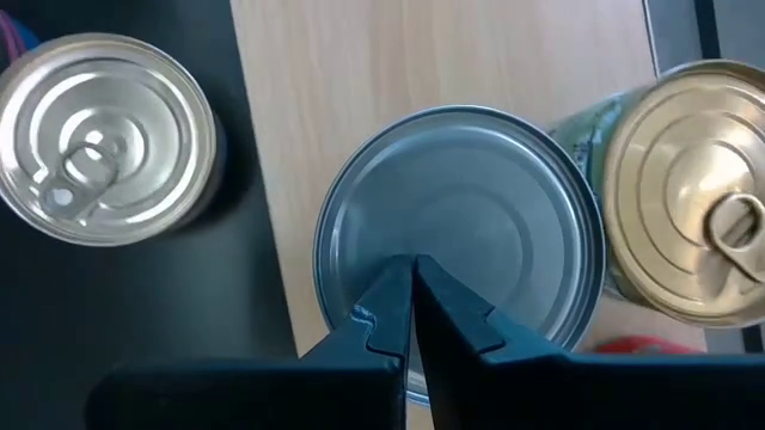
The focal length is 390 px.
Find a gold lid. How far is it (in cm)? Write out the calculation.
Pixel: (686, 149)
Edges: (684, 67), (684, 319)
Apparent span = 319 − 67 = 252 px
Physical span ≈ 7.4 cm
Distance = focal length × physical span / apparent span = 390 × 7.4 / 252 = 11.5 cm
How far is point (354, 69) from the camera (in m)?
0.163
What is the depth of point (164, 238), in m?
0.188
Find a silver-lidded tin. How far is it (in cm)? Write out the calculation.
Pixel: (110, 154)
Edges: (109, 35), (109, 245)
Apparent span = 245 − 35 = 210 px
Physical span ≈ 8.1 cm
Distance = focal length × physical span / apparent span = 390 × 8.1 / 210 = 15.0 cm
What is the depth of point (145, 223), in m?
0.149
